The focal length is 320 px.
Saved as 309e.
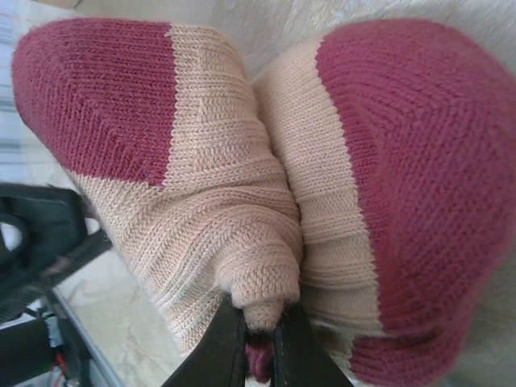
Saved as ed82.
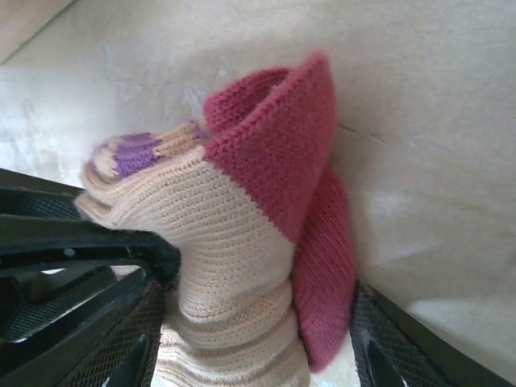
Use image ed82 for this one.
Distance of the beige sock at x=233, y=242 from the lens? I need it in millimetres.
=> 69 millimeters.
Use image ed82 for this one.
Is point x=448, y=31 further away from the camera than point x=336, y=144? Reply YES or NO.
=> NO.
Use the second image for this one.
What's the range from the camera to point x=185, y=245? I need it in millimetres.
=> 72 millimeters.
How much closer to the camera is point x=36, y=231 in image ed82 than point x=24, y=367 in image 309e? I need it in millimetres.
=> 262 millimeters.
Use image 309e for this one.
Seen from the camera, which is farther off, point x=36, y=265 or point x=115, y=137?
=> Point x=36, y=265.
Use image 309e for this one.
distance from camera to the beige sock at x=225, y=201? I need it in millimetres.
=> 81 millimeters.
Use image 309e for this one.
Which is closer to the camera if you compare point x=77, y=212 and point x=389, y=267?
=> Point x=389, y=267.
